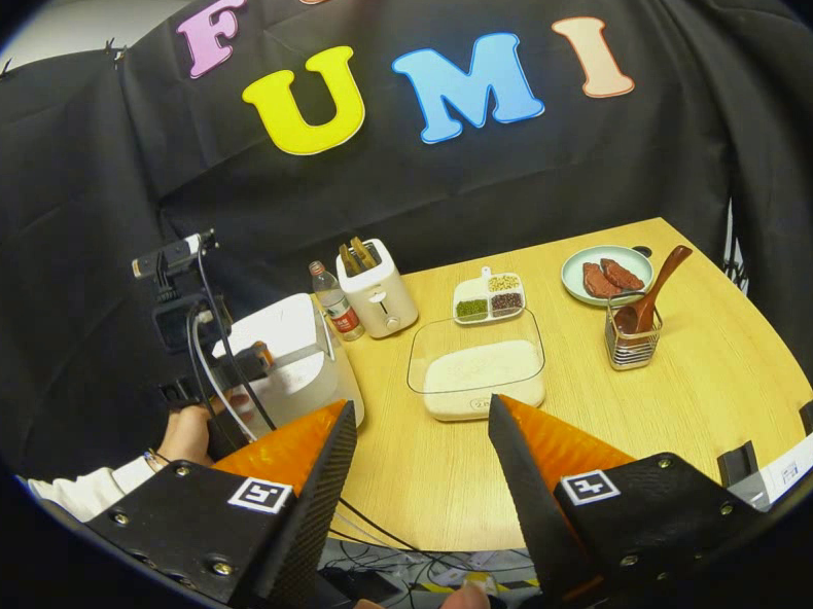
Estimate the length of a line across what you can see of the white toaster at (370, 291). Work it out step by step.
Actual span ≈ 12.2 cm
Endpoints: (349, 302), (400, 276)
Span in pixels = √((400 − 349)² + (302 − 276)²) = 57 px
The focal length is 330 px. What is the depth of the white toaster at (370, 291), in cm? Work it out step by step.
Distance from the camera = focal length × actual span ÷ span in pixels = 330 × 12.2 ÷ 57 = 70.6 cm
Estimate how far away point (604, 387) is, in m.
0.424
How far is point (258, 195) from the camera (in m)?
0.887
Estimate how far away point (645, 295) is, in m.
0.411
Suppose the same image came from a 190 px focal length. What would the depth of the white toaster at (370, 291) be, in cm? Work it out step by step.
Distance from the camera = focal length × actual span ÷ span in pixels = 190 × 12.2 ÷ 57 = 40.7 cm
